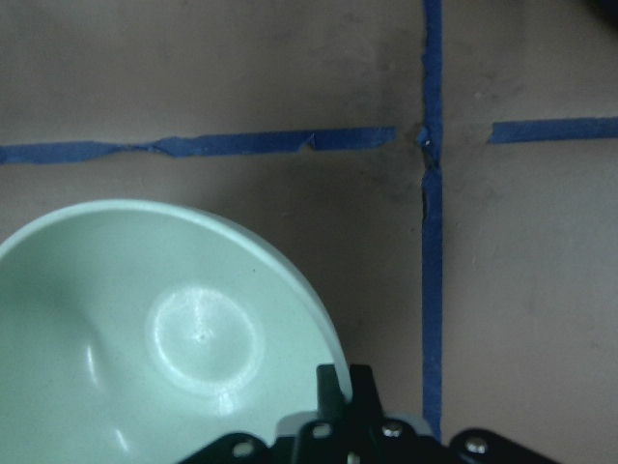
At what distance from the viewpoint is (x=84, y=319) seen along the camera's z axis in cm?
17.9

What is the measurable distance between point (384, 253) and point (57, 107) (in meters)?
0.175

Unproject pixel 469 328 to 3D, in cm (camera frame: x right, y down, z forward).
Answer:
(7.9, 5.0, 22.7)

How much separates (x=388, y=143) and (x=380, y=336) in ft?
0.319

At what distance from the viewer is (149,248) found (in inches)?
6.71

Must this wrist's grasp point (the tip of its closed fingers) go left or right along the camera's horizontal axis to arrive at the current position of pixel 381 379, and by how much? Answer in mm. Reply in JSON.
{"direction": "right", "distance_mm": 24}

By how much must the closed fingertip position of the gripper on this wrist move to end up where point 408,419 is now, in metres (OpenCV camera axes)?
(0.015, -0.009, -0.039)

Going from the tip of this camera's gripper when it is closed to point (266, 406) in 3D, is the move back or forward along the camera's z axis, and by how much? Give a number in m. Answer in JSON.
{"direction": "forward", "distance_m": 0.027}

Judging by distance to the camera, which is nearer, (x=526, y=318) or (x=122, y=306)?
(x=122, y=306)

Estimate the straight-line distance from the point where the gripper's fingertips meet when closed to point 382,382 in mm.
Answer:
79

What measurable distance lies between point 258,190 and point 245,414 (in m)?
0.102

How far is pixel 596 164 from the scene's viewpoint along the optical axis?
0.214 meters

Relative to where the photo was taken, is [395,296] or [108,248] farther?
[395,296]

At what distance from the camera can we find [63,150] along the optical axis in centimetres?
21.8

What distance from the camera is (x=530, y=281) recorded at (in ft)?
0.730

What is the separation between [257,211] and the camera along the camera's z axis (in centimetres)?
22.1

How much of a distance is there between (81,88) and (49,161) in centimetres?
4.0

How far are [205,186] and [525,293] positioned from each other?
0.552 ft

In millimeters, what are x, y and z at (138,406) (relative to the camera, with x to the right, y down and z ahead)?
(-75, 75, 189)

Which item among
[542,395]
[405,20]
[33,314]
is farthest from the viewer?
[542,395]

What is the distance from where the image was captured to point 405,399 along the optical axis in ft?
0.764

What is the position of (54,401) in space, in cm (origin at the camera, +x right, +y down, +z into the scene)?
(-10.1, 6.7, 17.2)

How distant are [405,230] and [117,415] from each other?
152 mm

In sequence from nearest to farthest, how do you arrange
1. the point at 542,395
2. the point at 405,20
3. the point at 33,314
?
the point at 33,314 < the point at 405,20 < the point at 542,395

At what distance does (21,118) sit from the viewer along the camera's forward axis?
217mm

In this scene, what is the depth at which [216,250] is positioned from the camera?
173 mm

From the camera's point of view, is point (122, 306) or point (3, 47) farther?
point (3, 47)
